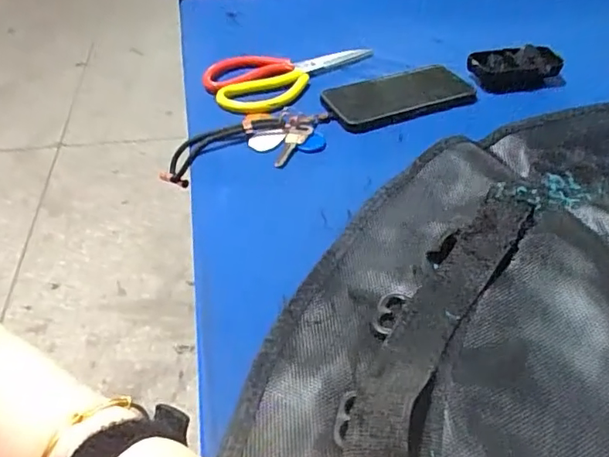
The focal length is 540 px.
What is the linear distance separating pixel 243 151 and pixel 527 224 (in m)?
0.273

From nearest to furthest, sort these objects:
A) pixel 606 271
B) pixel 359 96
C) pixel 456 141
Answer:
pixel 606 271 → pixel 456 141 → pixel 359 96

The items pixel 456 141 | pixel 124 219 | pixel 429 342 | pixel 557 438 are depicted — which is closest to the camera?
pixel 557 438

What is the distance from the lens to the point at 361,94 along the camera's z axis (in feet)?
1.949

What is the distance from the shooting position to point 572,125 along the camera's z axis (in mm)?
533

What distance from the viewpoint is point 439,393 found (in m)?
0.332

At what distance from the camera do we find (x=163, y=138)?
6.323ft

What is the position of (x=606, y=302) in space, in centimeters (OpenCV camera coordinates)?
(22.1, 5.4, 38.3)

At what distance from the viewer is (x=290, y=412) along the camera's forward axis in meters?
0.330

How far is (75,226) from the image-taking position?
160.1cm

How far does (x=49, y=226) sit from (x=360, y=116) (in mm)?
1308

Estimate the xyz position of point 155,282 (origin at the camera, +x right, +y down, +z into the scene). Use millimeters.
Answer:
(-380, 139, 1425)

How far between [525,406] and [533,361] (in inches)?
1.36

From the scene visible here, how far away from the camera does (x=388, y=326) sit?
37.2cm

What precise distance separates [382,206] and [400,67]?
27.3 centimetres

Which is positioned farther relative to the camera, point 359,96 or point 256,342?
point 359,96

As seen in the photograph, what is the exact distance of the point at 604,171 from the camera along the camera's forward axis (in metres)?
0.503

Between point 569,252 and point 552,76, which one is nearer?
point 569,252

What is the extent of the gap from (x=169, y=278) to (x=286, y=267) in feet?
3.490

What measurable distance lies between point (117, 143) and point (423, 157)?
1569 mm

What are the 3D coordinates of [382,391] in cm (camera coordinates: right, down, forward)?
(4.6, 9.7, 32.0)

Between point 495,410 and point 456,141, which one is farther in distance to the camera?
point 456,141

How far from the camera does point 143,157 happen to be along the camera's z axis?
1843mm
